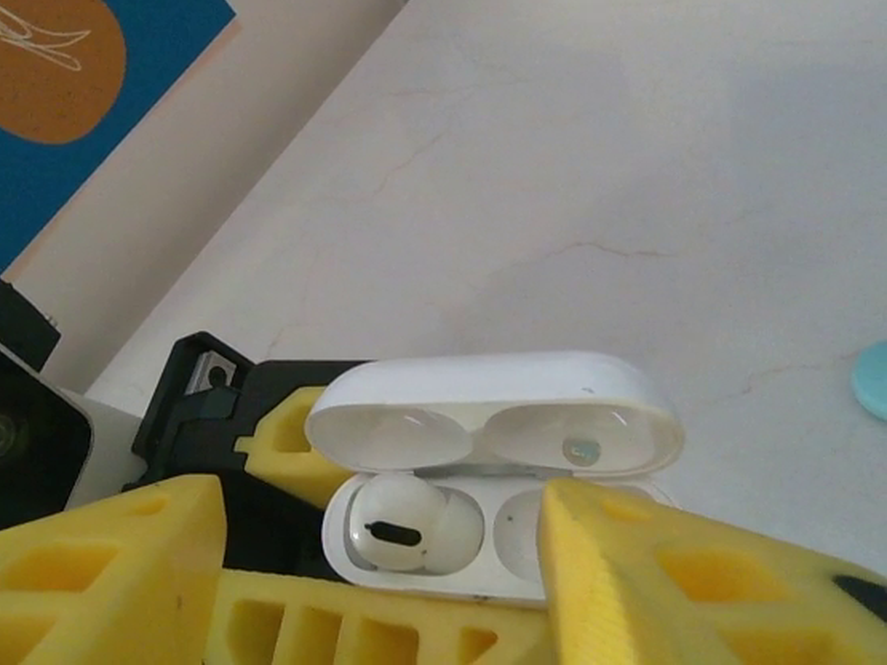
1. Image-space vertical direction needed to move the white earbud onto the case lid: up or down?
up
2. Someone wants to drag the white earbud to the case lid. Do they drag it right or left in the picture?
right
